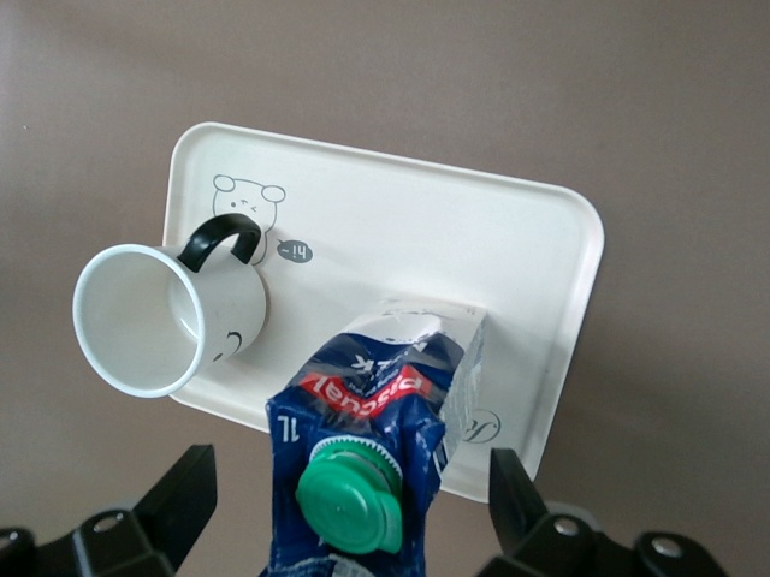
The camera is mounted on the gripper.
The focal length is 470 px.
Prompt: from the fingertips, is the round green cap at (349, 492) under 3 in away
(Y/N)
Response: Y

